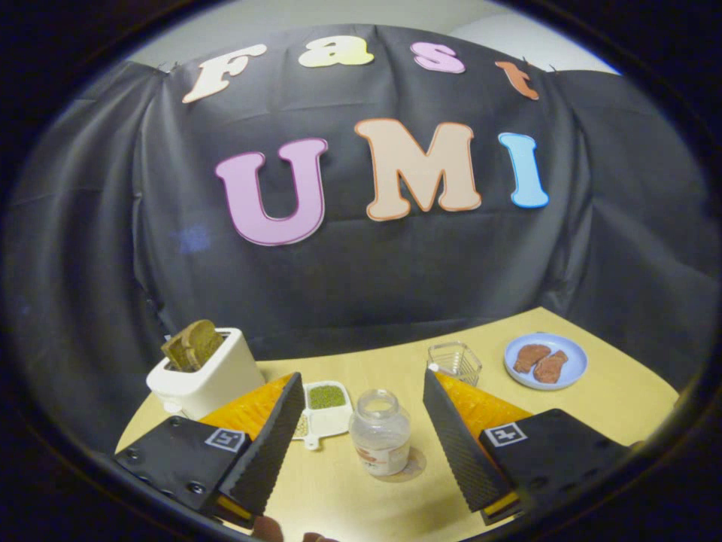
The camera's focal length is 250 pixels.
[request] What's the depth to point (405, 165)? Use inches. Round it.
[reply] 23in
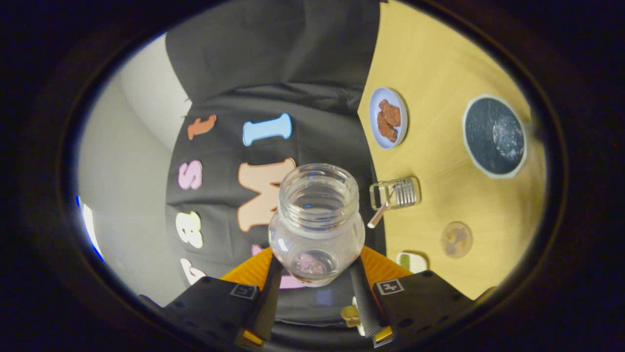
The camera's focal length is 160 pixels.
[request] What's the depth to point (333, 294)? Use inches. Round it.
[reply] 22in
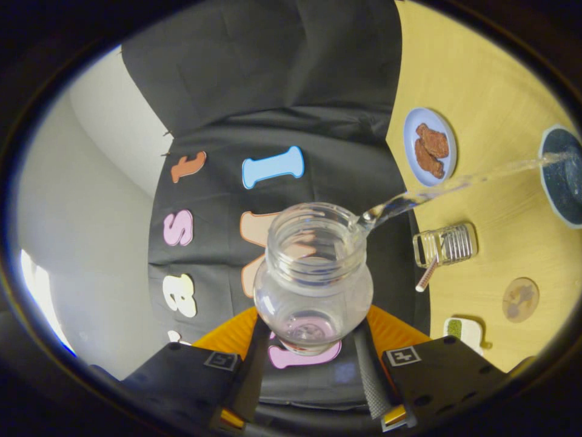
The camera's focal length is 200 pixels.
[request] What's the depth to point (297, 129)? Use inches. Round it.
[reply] 35in
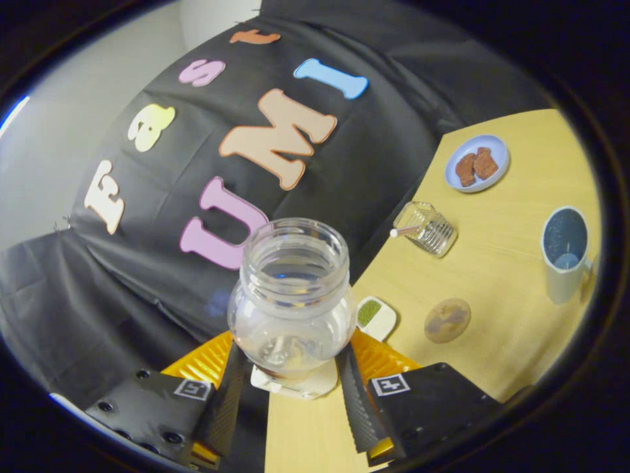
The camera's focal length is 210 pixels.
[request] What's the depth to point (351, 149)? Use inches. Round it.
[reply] 27in
